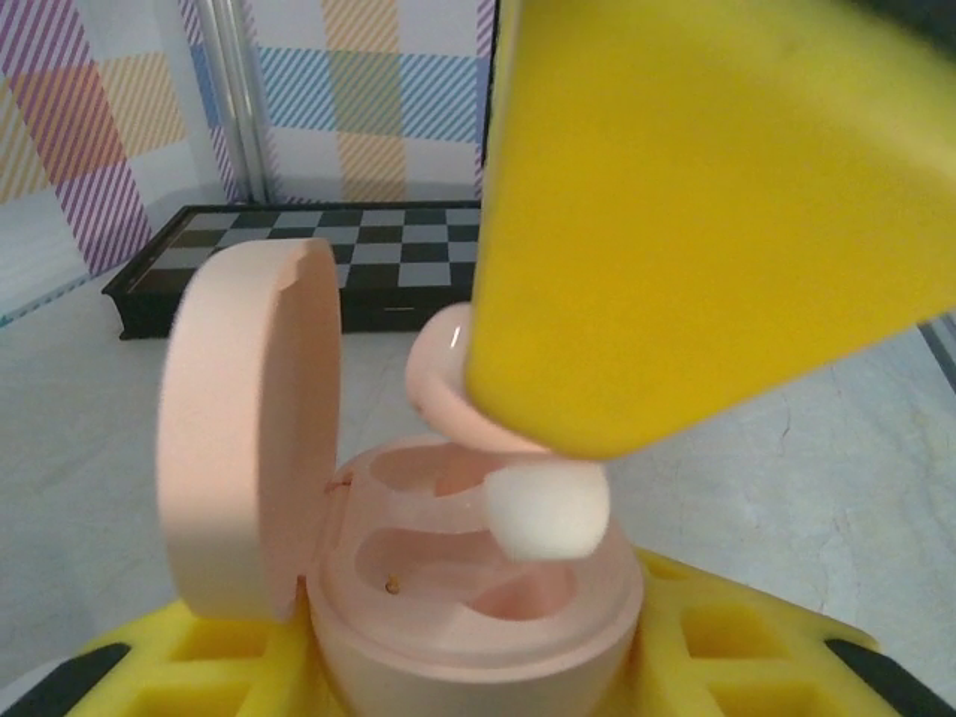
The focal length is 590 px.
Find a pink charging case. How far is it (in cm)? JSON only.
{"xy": [436, 626], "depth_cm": 5.4}
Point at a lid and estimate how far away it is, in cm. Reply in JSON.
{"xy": [250, 380], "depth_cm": 4.5}
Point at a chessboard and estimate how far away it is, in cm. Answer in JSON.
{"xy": [407, 257], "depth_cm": 48.3}
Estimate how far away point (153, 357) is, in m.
0.434
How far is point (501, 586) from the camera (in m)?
0.063
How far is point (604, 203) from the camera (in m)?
0.032
